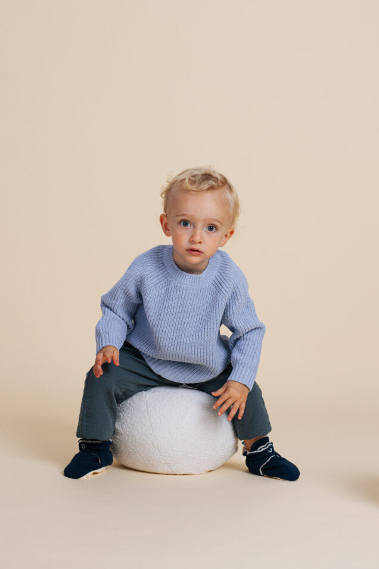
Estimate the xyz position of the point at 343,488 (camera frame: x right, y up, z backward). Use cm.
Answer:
(56, -74, -292)

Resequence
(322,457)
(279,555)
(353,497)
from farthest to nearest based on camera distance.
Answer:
(322,457) → (353,497) → (279,555)

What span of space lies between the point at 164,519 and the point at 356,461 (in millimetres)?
1121

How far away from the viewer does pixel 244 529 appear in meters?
2.44

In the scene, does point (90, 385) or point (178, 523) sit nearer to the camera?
point (178, 523)

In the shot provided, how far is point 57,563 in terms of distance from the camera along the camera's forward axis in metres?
2.11

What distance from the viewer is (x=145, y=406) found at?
3085mm

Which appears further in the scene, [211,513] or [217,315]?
[217,315]

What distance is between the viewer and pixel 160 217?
3.21m

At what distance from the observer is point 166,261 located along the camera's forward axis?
10.6 feet

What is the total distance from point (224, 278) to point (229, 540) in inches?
45.9

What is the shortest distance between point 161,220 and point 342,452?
1.29m

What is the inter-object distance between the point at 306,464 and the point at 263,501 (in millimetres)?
595

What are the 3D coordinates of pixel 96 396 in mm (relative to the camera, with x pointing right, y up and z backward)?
(-362, -436, -3103)

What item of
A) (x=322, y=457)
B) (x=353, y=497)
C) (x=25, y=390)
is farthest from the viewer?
(x=25, y=390)

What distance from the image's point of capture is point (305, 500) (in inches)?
109

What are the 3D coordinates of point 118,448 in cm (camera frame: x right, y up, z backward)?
(-28, -65, -316)

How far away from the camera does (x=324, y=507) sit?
2.68 metres

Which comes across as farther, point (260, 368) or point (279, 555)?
point (260, 368)

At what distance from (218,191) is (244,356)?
0.66m

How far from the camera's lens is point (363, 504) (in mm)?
2700

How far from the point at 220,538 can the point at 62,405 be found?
2.11 m

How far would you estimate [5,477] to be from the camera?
2966 millimetres
